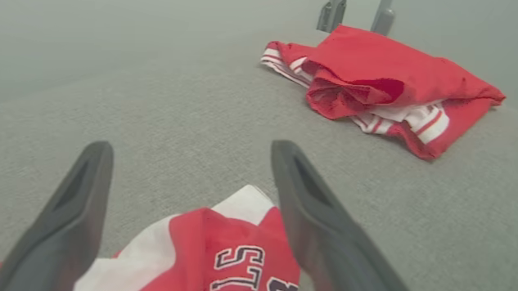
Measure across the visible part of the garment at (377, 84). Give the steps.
Real span ≈ 20.9 cm
Endpoints: (275, 41), (471, 124)
Apparent span = sqrt((471 - 275)^2 + (124 - 41)^2) = 213 px
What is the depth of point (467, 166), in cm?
33.3
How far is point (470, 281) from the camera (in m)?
0.24
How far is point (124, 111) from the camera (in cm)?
35.4
